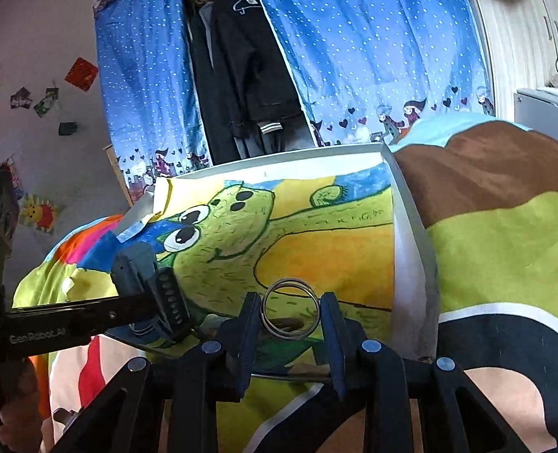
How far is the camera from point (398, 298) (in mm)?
150

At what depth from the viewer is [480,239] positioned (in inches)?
5.71

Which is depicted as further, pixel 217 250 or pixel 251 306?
pixel 217 250

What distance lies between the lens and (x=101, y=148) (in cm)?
186.8

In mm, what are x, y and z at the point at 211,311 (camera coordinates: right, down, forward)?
(-54, 67, 187)

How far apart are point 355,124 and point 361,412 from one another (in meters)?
0.801

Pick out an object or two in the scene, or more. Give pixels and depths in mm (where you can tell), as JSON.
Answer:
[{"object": "blue dotted curtain", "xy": [355, 55], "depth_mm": 622}, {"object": "silver double-loop bangle", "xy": [289, 309]}, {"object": "white shallow tray", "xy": [411, 246], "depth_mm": 159}, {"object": "patterned bedspread", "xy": [517, 237]}]

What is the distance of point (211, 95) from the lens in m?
0.831

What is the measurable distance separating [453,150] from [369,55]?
0.566 meters

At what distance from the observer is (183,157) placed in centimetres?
101.7

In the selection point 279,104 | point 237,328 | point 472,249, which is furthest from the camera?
point 279,104

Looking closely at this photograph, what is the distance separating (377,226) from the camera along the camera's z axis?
207mm

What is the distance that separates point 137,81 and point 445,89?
3.985 feet

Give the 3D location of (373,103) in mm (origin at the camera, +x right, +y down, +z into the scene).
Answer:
(299, -398, 691)

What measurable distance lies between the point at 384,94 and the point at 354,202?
62.4cm

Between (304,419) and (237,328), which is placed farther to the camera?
(304,419)

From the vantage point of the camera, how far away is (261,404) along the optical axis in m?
0.124

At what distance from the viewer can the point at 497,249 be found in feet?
0.434
